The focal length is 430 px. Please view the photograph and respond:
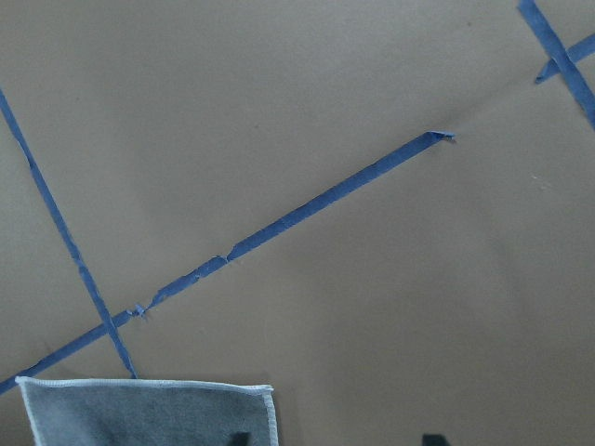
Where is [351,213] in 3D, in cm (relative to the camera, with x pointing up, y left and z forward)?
(0.6, -3.9, 31.4)

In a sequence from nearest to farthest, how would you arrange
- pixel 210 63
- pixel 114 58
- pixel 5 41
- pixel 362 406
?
pixel 362 406 → pixel 210 63 → pixel 114 58 → pixel 5 41

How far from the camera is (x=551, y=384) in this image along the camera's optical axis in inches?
11.05

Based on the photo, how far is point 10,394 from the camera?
1.366 ft

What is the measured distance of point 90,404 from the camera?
387mm

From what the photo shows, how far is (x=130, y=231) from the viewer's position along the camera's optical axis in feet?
1.215

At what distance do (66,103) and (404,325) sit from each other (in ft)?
1.131

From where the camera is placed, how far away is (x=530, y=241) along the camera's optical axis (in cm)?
28.1

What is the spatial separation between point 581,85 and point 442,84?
8.4 cm

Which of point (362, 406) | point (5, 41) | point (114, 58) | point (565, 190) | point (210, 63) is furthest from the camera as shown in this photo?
point (5, 41)

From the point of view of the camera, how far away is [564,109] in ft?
0.892

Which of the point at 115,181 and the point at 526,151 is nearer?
the point at 526,151

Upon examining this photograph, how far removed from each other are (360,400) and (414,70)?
0.240 meters

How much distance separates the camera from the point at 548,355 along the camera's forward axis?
0.281 metres

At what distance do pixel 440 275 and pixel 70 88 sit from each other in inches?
13.78

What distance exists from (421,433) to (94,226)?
315 millimetres

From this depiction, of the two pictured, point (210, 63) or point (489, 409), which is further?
point (210, 63)

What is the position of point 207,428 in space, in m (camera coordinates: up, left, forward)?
(-0.170, 0.075, 0.352)

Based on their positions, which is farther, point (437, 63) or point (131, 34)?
point (131, 34)

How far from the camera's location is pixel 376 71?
305 mm

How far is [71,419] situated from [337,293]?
281 millimetres

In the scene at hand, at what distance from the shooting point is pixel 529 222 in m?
0.281

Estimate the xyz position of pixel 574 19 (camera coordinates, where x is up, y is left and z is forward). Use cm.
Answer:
(12.7, -17.3, 26.8)
